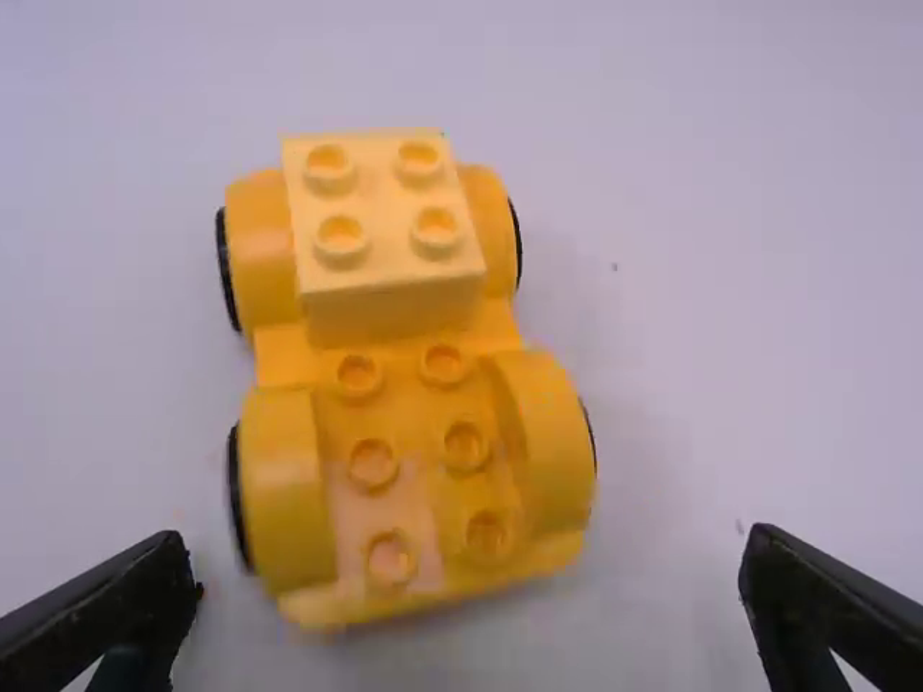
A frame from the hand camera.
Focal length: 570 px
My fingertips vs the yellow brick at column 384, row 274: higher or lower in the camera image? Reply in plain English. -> The fingertips are lower in the camera image.
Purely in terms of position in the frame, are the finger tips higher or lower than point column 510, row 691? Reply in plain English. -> The finger tips are higher in the frame.
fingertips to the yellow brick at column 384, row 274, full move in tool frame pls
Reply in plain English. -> 1.4 centimeters to the left, 4.3 centimeters up and 2.1 centimeters forward in the gripper frame.
